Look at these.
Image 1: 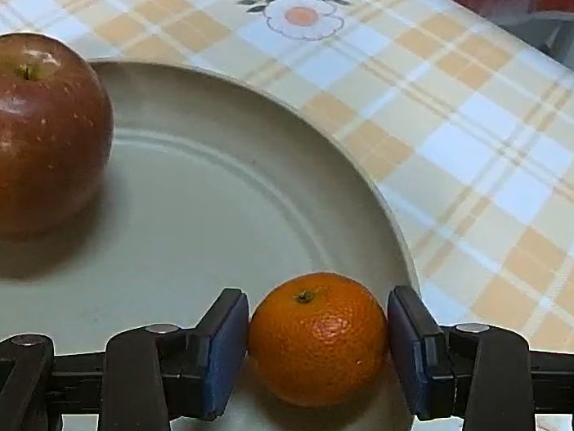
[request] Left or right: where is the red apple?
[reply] left
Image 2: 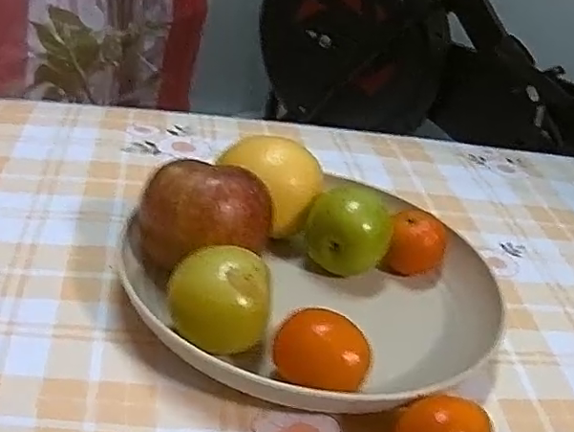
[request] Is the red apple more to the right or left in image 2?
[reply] left
